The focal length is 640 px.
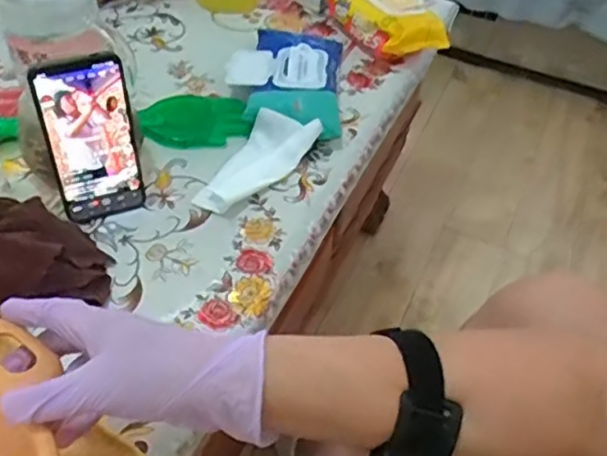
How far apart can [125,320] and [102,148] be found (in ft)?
0.81

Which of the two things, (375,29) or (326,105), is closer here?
(326,105)

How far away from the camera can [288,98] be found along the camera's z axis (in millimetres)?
703

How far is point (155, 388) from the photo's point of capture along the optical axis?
13.98 inches

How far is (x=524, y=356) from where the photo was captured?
360 millimetres

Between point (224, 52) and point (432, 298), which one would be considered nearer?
point (224, 52)

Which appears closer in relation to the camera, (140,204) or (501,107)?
(140,204)

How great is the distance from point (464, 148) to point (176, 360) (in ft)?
3.66

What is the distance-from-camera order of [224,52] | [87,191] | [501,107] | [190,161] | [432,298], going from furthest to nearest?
[501,107] → [432,298] → [224,52] → [190,161] → [87,191]

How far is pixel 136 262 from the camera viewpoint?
1.914 feet

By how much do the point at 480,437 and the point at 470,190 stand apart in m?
1.01

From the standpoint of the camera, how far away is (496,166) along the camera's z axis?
53.90 inches

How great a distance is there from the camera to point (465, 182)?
1.34 m

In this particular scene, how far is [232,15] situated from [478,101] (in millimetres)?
791

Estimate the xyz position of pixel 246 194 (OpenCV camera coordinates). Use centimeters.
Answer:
(-5.8, -3.4, 65.2)

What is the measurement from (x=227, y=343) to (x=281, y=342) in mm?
31

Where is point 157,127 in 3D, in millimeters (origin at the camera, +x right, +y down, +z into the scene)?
(-160, -110, 700)

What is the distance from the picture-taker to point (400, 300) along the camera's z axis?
118.0cm

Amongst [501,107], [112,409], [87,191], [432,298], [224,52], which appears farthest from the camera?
[501,107]

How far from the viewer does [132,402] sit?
356 millimetres

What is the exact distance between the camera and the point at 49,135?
0.55 meters

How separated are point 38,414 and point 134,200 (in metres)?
0.29

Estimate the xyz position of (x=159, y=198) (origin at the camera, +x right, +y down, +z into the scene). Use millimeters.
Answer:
(-144, -30, 642)
